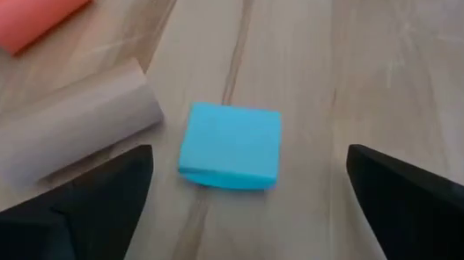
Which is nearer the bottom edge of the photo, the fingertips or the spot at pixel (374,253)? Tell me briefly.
The spot at pixel (374,253) is nearer the bottom of the photo than the fingertips.
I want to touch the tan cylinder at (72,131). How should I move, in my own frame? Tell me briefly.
Should be 67 mm left, 10 mm up and 0 mm back.
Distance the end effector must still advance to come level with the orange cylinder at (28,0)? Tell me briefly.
Around 61 mm forward.
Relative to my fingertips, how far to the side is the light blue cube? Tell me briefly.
Around 8 mm left.
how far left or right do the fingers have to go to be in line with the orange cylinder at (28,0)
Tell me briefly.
Around 113 mm left.
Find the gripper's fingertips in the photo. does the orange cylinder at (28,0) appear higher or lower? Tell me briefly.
The orange cylinder at (28,0) is higher in the photo.
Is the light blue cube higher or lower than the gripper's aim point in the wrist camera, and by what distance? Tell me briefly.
5 mm up in the wrist view.
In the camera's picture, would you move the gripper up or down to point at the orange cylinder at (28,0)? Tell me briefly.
Camera frame says up.
